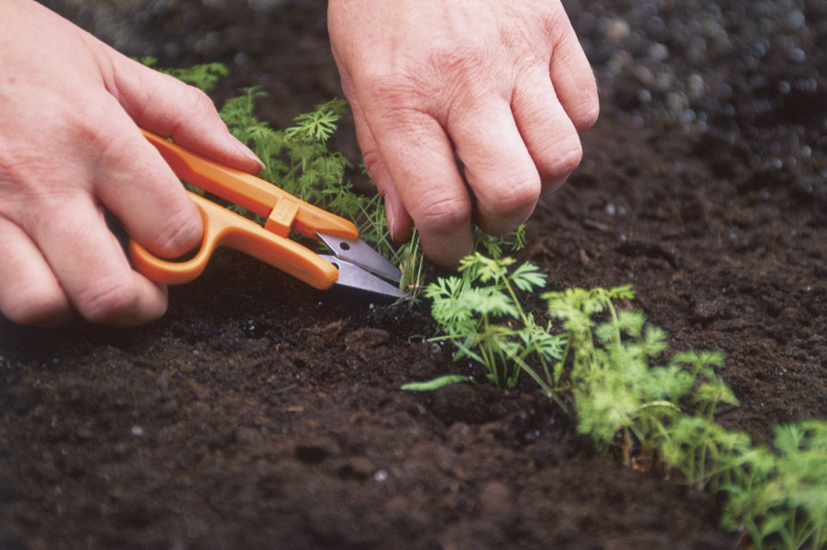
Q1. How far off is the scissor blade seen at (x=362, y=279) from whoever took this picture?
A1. Around 32.7 centimetres

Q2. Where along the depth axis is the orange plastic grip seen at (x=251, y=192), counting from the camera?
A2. Around 32.6 centimetres

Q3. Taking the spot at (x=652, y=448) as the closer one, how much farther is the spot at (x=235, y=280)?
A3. Around 6.7 centimetres

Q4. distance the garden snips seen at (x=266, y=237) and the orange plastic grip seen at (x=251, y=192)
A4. Around 2.3 centimetres

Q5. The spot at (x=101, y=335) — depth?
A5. Around 30.5 centimetres

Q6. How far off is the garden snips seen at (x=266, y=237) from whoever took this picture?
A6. Around 31.4 centimetres

